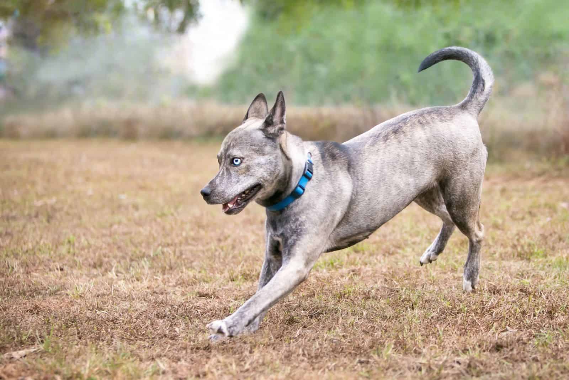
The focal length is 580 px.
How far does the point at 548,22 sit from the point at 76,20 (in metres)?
11.5

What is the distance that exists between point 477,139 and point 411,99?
9235 mm

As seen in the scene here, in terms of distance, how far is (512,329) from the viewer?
3838 mm

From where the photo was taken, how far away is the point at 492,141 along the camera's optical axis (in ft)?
38.5

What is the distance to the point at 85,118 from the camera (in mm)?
18672

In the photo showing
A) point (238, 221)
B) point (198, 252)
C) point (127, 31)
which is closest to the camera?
point (198, 252)

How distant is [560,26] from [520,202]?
21.4 ft

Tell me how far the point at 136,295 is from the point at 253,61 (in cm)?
1472

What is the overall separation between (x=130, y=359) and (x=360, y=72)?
13.6 metres

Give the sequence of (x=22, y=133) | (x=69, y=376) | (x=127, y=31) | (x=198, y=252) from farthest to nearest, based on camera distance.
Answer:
(x=127, y=31) > (x=22, y=133) > (x=198, y=252) > (x=69, y=376)

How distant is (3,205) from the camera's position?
324 inches

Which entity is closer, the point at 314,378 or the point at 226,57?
the point at 314,378

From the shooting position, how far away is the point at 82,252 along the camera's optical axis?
5.98 metres

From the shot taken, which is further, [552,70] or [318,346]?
[552,70]

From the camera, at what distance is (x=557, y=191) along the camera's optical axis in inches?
344

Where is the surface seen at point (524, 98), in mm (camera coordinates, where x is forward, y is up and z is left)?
(12375, 1949, -5133)

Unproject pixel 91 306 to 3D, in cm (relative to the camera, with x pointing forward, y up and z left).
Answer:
(437, -88, 146)

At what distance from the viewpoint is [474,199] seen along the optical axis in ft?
14.9

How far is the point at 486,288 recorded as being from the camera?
466 centimetres

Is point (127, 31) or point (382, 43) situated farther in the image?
point (127, 31)

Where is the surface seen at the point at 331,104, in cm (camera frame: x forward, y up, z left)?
(1531, 225, -124)

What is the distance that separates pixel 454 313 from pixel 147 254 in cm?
318

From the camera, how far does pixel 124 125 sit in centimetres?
1816
